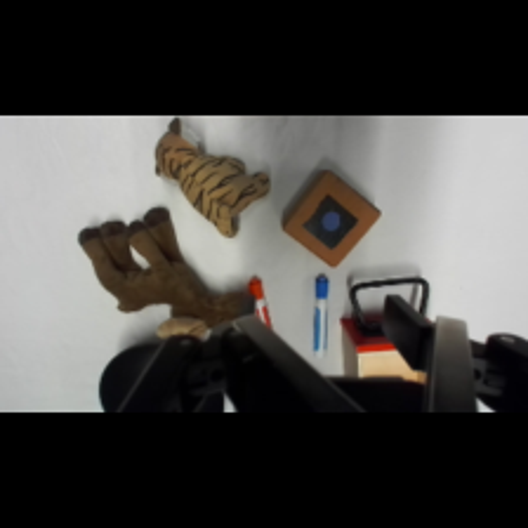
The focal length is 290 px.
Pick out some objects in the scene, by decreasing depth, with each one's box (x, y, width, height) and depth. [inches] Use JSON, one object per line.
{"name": "red marker", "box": [248, 278, 23, 50], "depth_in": 15.8}
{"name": "blue marker", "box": [314, 276, 16, 82], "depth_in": 15.7}
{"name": "black wire handle", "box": [349, 278, 80, 57], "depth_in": 15.1}
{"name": "brown plush toy", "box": [80, 207, 168, 130], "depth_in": 14.3}
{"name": "brown wooden box", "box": [283, 172, 99, 94], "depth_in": 13.3}
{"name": "brown plush toy", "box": [156, 120, 115, 118], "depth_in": 12.1}

